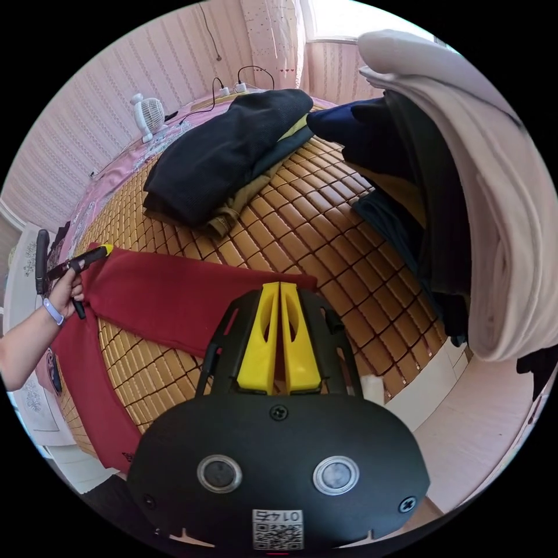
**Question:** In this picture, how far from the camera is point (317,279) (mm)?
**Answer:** 169 millimetres

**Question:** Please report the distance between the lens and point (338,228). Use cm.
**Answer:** 18 centimetres

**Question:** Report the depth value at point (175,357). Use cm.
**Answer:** 17 centimetres

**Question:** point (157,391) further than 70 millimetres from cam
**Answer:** yes

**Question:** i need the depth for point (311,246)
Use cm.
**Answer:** 18 centimetres

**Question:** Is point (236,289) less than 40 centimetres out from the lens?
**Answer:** yes

